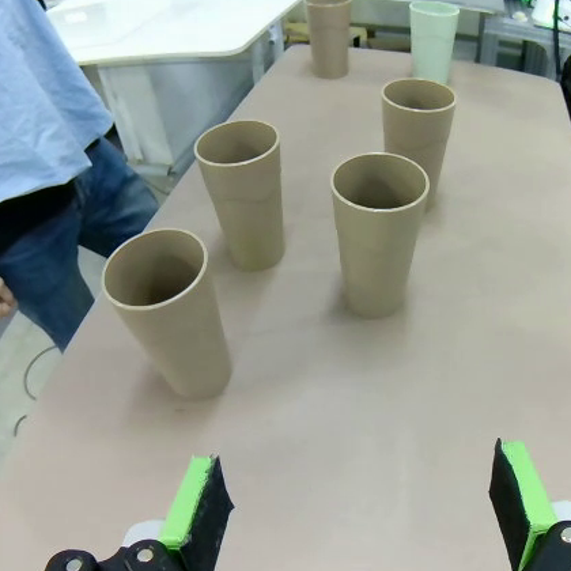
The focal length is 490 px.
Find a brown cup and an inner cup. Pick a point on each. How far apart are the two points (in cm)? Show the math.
Brown cup: at (426, 139), depth ≈ 53.5 cm
Inner cup: at (154, 265), depth ≈ 42.0 cm
Offset in the image plane ≈ 31.5 cm
Depth offset = 53.5 - 42.0 = 11.5 cm
Straight-line distance = sqrt(offset in the image plane^2 + depth offset^2) = sqrt(31.5^2 + 11.5^2) = 33.5 cm
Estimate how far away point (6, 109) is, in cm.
56.2
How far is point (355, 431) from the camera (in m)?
0.45
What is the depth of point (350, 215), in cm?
41.3
